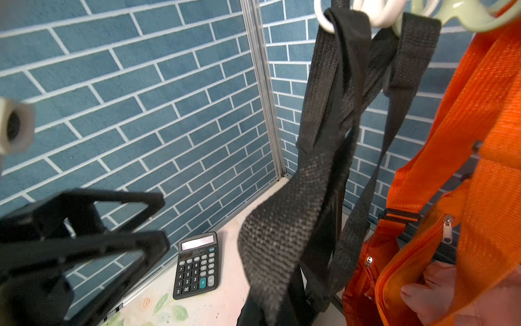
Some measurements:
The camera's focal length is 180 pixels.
Query: Let's figure out how wide the calculator at (198, 259) is. Use cm. Tell me briefly.
Result: In reality, the calculator at (198, 259) is 11.9 centimetres wide.
Query: What's the camera's distance to the calculator at (198, 259)? Use cm. Tell me briefly.
Result: The camera is separated from the calculator at (198, 259) by 51.2 centimetres.
